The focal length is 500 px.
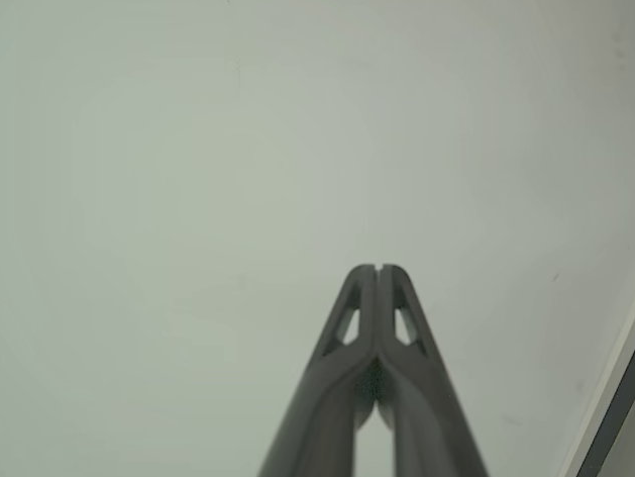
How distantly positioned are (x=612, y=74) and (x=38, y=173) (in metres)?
0.643

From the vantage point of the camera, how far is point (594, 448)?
737 mm

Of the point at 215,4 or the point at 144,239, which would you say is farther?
the point at 144,239

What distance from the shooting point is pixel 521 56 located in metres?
0.493

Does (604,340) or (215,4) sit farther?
(604,340)

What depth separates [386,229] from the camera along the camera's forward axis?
59.6 centimetres

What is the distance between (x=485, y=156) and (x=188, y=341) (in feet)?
1.503

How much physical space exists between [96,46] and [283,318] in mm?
374

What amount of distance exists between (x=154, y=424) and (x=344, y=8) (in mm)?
642

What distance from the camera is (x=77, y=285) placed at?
662mm

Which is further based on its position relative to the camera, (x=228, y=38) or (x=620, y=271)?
(x=620, y=271)

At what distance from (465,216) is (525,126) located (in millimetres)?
124

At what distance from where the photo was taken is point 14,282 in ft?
2.177

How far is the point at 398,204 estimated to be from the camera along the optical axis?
1.903 feet

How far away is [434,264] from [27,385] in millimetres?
600

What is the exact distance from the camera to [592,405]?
705 mm

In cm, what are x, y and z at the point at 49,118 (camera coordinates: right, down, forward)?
(-28.4, -12.8, 56.4)

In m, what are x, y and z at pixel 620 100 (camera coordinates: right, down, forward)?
(0.331, -0.153, 0.503)

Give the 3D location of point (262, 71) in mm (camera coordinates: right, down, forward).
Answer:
(-56, -173, 525)

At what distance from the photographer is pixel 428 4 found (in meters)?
0.481

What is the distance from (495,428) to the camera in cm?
73.5
